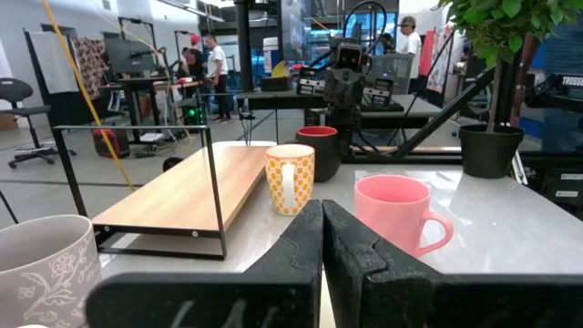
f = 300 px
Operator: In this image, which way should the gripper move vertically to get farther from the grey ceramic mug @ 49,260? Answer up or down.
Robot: Up
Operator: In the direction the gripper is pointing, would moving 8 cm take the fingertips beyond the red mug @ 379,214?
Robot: No
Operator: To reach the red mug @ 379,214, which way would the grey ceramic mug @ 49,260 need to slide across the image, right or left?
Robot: Right
